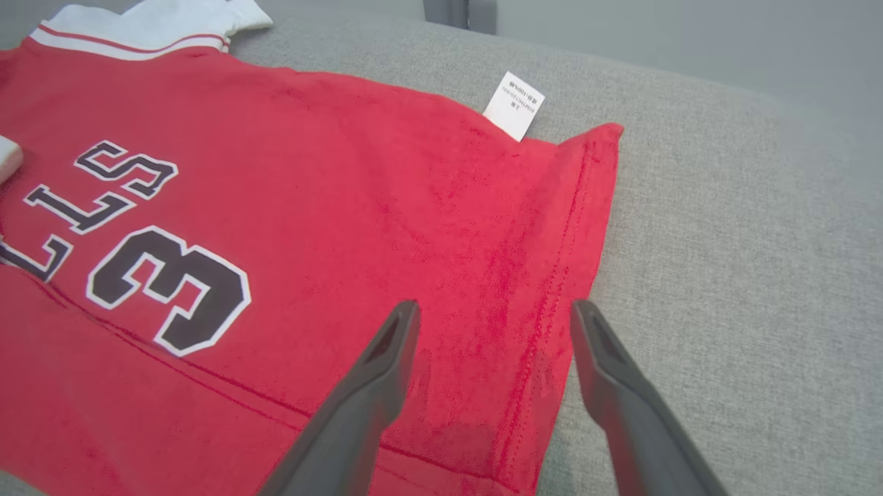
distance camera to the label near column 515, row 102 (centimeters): 20
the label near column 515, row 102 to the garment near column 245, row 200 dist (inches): 6
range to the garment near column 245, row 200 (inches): 7
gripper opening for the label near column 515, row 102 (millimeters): 24
